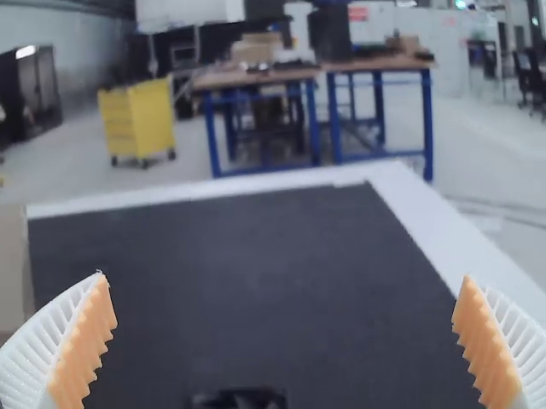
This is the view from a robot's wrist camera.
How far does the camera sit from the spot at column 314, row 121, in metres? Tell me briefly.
Its depth is about 3.05 m.
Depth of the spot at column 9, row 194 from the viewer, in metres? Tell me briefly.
Its depth is about 3.85 m.
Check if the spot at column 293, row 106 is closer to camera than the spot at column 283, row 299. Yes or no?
no
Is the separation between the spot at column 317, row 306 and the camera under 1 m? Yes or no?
yes
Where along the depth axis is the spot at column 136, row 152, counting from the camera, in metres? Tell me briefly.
I'd say 4.05 m.
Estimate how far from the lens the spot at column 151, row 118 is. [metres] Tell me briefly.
Roughly 4.08 m from the viewpoint.
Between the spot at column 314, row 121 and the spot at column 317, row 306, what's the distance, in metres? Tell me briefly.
roughly 2.60 m
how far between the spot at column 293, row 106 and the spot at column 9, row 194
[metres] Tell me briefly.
Estimated: 2.85 m.
